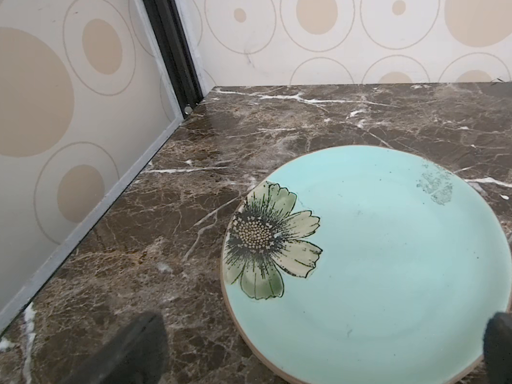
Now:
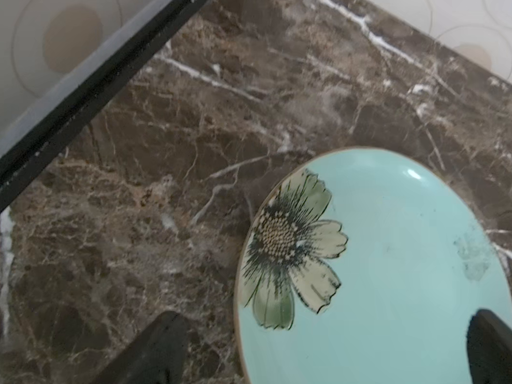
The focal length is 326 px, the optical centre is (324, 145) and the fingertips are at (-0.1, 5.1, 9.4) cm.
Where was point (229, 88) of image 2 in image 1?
[200, 169]
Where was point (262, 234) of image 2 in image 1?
[238, 234]
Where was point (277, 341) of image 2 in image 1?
[271, 307]
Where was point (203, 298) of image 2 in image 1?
[201, 308]
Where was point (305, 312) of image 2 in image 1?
[293, 280]
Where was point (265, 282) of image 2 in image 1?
[250, 268]
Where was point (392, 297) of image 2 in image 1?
[376, 244]
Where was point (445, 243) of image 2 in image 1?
[409, 189]
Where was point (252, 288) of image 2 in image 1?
[237, 271]
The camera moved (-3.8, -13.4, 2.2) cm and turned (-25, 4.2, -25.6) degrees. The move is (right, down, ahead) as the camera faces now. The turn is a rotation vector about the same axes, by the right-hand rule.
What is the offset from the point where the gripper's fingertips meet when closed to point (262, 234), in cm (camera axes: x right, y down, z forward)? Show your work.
In image 1: (238, 234)
Lens distortion: small
Without the rotation = (238, 234) rotated by (25, -4.2, 25.6) degrees = (213, 41)
Shift in y = 41 − 234 = -193 px
Pixels from centre = 41 − 145 = -104 px
Depth = (focal length × move down − pixels from centre × move ahead) / shift = (326 × (-13.4) − (-104) × 2.2) / (-193) = (-4368.4 − (-228.8)) / (-193) = -4139.6 / (-193) = 21.4 cm
Right of the camera ≈ -4.1 cm
Down from the camera ≈ 5.5 cm
From the fingertips = (right, down, depth) − fingertips = (-4.1, 5.5, 21.4) − (-0.1, 5.1, 9.4) = (-4.0, 0.4, 12.0) cm
If I closed now, would that point be between the fingertips? no
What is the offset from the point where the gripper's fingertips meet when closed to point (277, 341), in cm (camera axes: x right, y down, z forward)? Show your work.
In image 1: (271, 307)
Lens distortion: small
Without the rotation = (271, 307) rotated by (25, -4.2, 25.6) degrees = (222, 119)
Shift in y = 119 − 341 = -222 px
Pixels from centre = 119 − 145 = -26 px
Depth = (focal length × move down − pixels from centre × move ahead) / shift = (326 × (-13.4) − (-26) × 2.2) / (-222) = (-4368.4 − (-57.2)) / (-222) = -4311.2 / (-222) = 19.4 cm
Right of the camera ≈ -2.8 cm
Down from the camera ≈ 10.9 cm
From the fingertips = (right, down, depth) − fingertips = (-2.8, 10.9, 19.4) − (-0.1, 5.1, 9.4) = (-2.7, 5.8, 10.0) cm
If I closed now, would that point be between the fingertips? no
